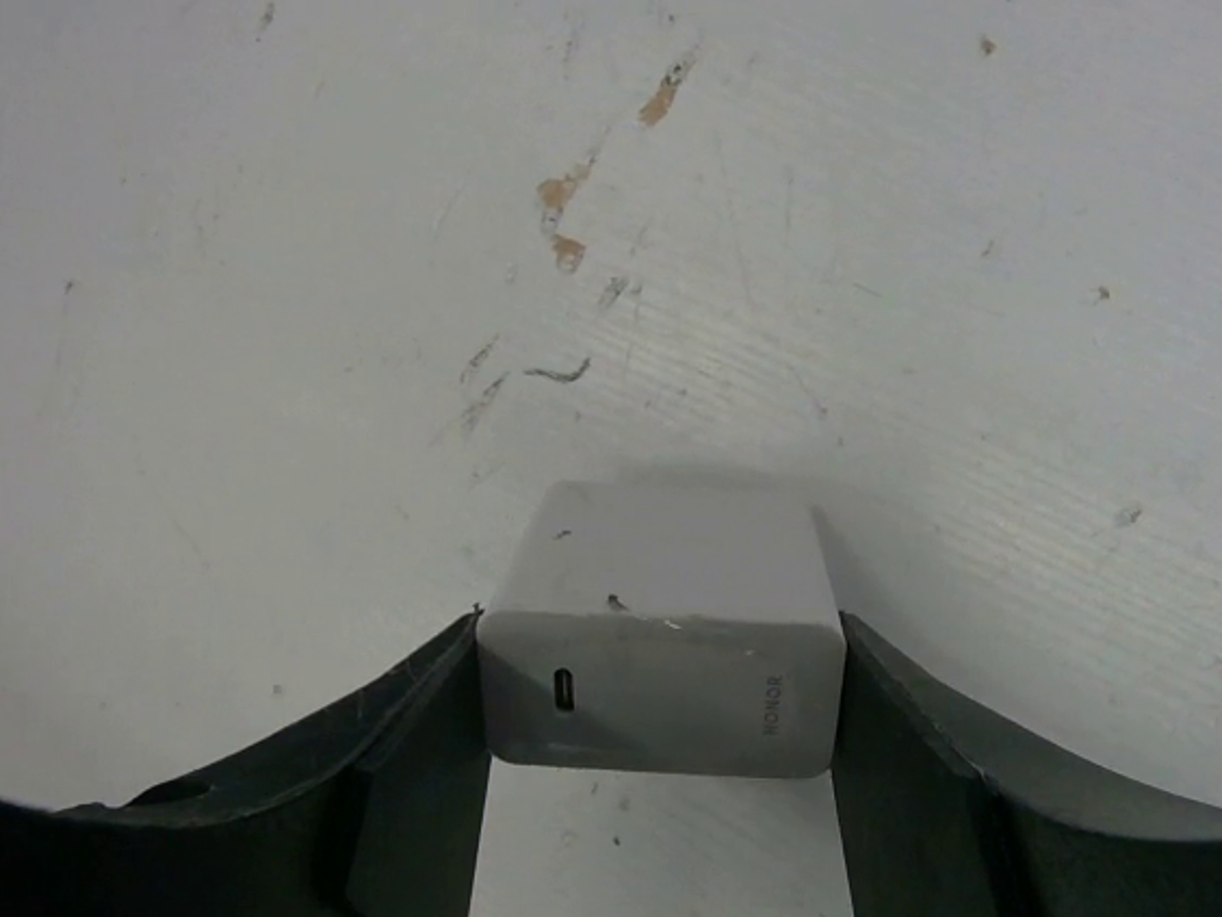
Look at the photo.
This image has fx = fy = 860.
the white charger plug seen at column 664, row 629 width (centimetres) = 5.3
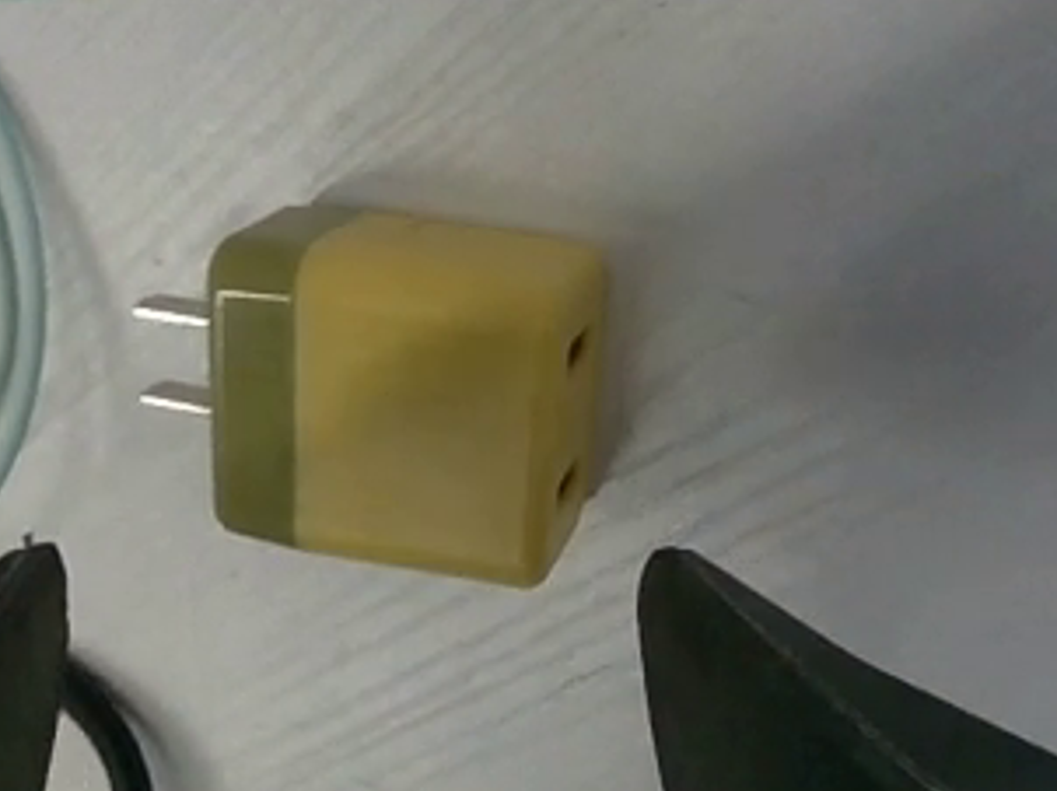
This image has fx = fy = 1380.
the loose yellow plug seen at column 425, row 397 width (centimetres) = 4.9
